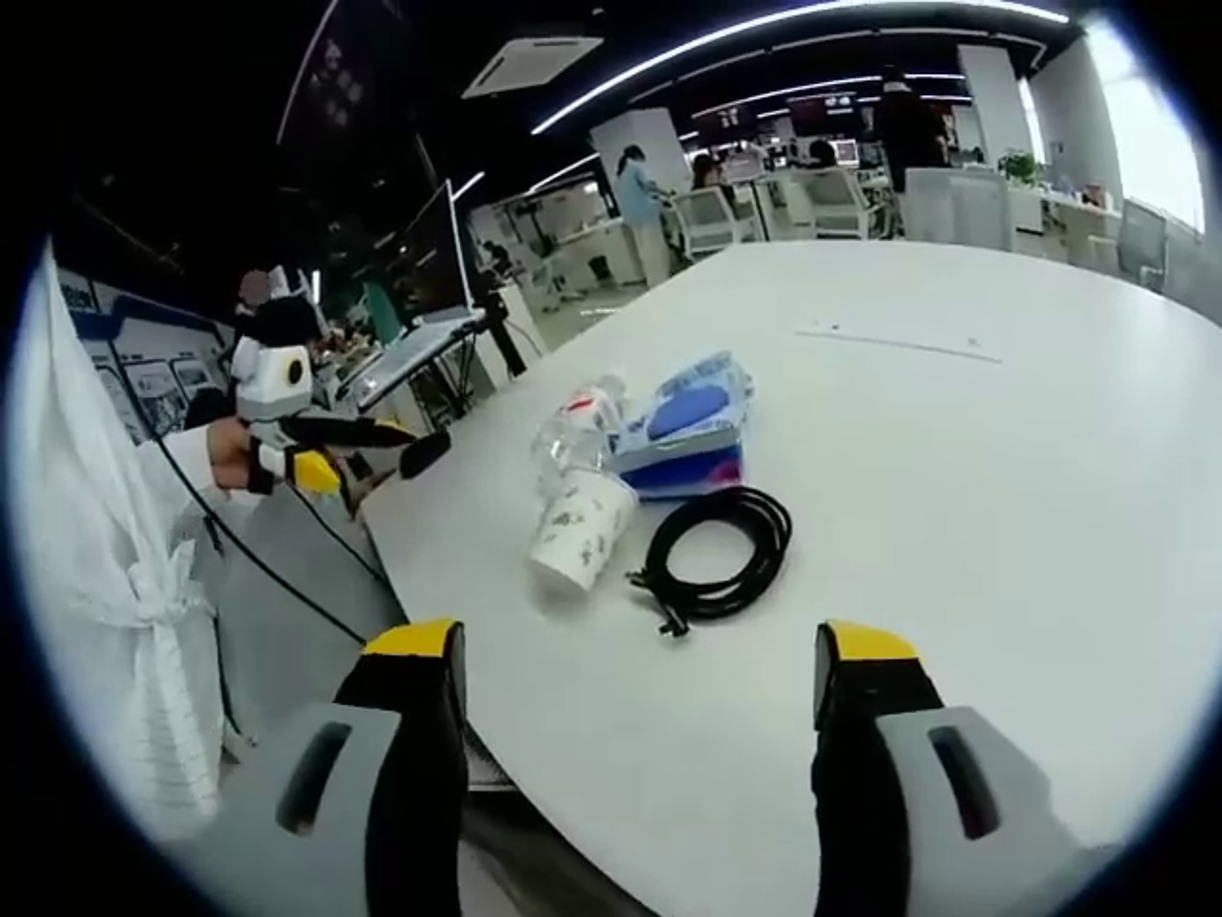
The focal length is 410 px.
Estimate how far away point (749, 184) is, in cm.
291.8
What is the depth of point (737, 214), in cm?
272.1
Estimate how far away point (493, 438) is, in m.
0.560
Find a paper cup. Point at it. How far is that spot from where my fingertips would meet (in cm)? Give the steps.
Where the fingertips would meet: pixel (666, 611), depth: about 12.8 cm
Paper cup: pixel (583, 524), depth: about 27.4 cm
Ahead = object depth - fingertip depth = 27.4 - 12.8 = 14.6 cm
Right of the fingertips: about -4.5 cm
Down from the fingertips: about -0.2 cm
Distance = sqrt(ahead^2 + right^2 + down^2) = sqrt(14.6^2 + (-4.5)^2 + (-0.2)^2) = 15.3 cm
